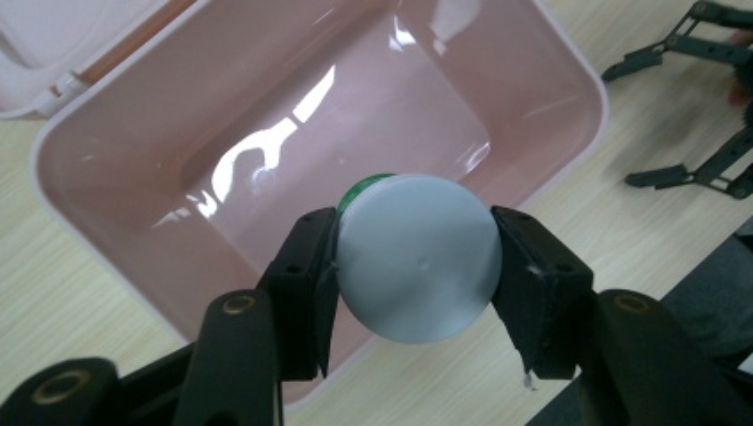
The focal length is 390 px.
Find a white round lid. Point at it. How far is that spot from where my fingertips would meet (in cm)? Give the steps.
Where the fingertips would meet: at (409, 238), depth ≈ 11.4 cm
White round lid: at (420, 244), depth ≈ 9.0 cm
Forward = object depth − fingertip depth = 9.0 − 11.4 = -2.4 cm
Right of the fingertips ≈ 0.1 cm
Down from the fingertips ≈ 0.0 cm
Distance = √(forward² + right² + down²) = √((-2.4)² + 0.1² + 0.0²) = 2.4 cm
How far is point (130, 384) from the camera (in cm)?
6.1
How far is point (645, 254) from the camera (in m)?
0.32
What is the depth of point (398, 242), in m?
0.09
